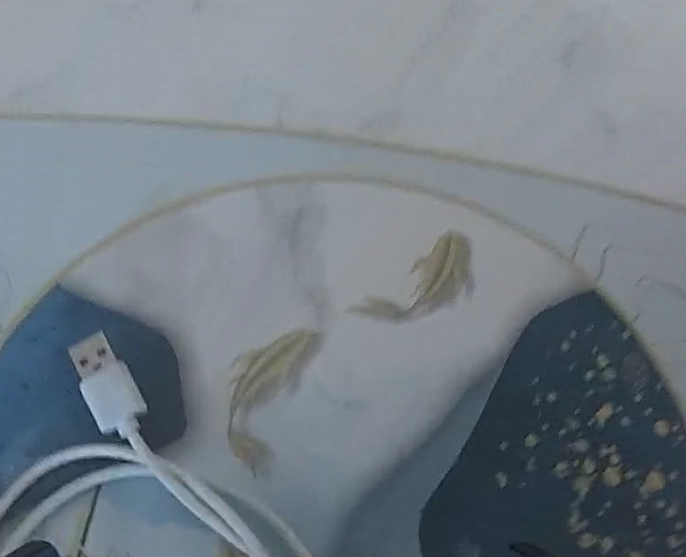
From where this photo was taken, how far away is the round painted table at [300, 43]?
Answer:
12 in
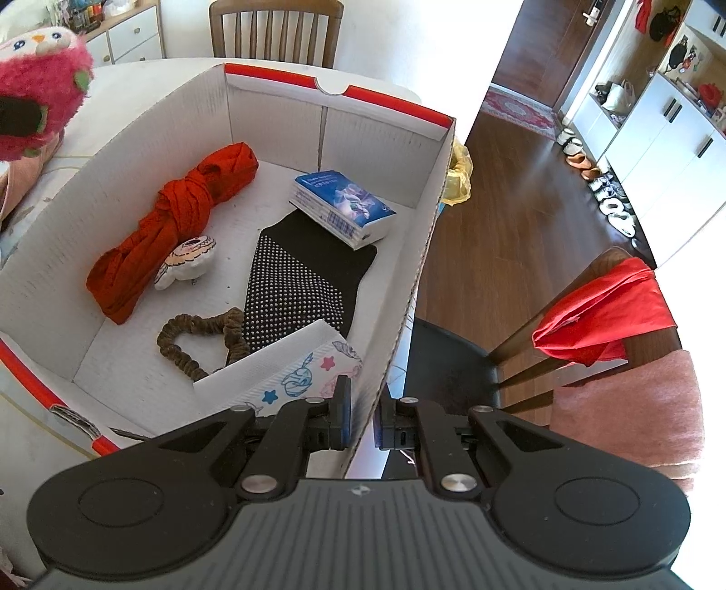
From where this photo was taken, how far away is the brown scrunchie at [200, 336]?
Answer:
9 in
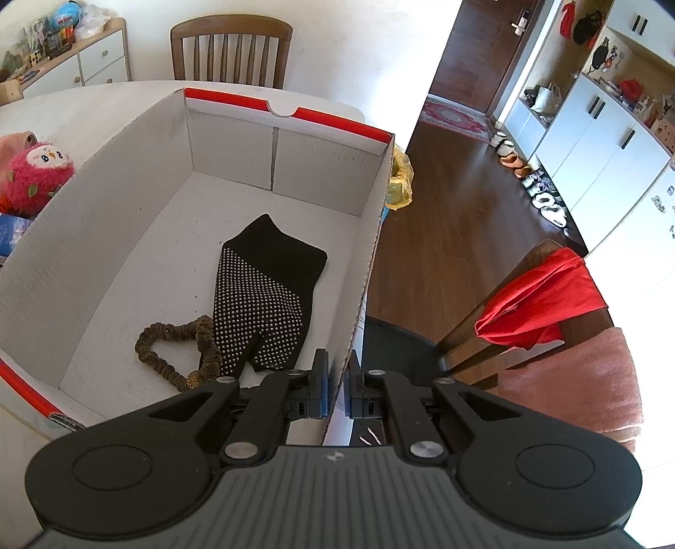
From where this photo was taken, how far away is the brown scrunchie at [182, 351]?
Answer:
8 in
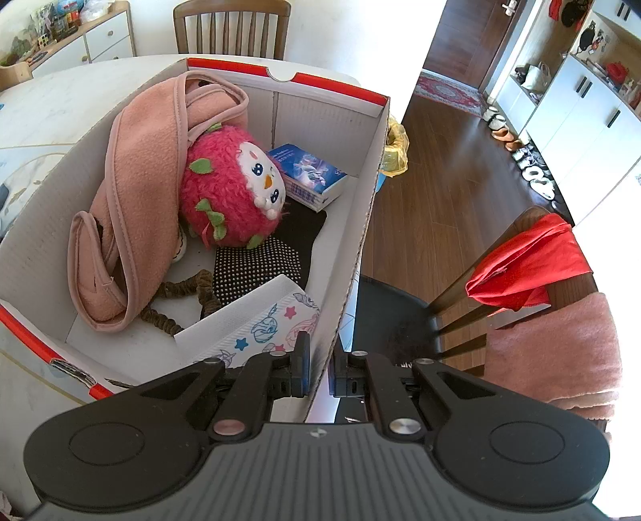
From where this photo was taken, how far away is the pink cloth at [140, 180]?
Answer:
6 in
